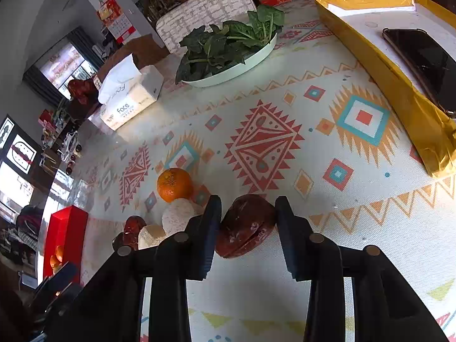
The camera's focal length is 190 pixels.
Question: I need the width of the red date seen at (x=245, y=226). Roughly is fine.
Answer: 3 centimeters.

Question: Distance of the tabletop seen at (x=358, y=216) from the lens? Roughly is fine.
Answer: 10 centimeters.

Question: Which object has the greater depth, the mandarin seen at (x=174, y=185) or the red date seen at (x=245, y=226)?
Answer: The mandarin.

